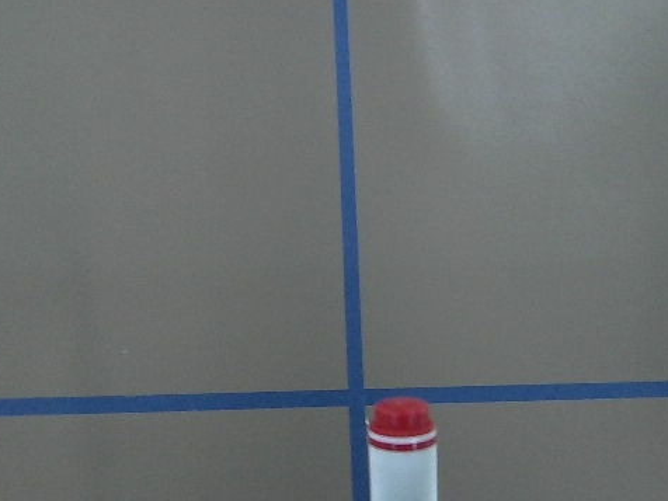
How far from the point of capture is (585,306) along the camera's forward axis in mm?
422

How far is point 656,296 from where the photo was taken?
0.43 meters

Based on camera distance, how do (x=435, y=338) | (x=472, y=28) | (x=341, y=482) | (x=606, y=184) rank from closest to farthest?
1. (x=341, y=482)
2. (x=435, y=338)
3. (x=606, y=184)
4. (x=472, y=28)

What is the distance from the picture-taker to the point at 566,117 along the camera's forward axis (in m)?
0.46

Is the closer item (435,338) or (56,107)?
(435,338)

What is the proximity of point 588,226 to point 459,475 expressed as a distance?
0.19 m

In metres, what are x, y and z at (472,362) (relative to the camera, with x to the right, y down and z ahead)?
(0.088, 0.071, 0.411)

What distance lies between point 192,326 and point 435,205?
0.18 meters

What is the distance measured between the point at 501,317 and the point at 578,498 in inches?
4.67

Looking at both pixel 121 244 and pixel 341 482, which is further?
pixel 121 244

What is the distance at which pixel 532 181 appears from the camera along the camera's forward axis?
44.6 cm

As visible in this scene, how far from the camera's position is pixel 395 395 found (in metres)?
0.40

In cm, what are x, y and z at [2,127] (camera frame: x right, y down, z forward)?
(-22.1, -8.2, 44.4)

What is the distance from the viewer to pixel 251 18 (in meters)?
0.47

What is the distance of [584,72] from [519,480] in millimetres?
291

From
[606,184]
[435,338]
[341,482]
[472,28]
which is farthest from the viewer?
[472,28]

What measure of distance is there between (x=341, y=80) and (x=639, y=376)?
0.926 feet

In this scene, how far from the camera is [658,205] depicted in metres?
0.44

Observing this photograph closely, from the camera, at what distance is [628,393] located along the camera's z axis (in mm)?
408

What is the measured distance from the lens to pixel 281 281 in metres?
0.42

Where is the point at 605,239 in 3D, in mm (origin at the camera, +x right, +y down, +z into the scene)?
(184, -8, 436)

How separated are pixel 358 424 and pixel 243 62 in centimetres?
26.0
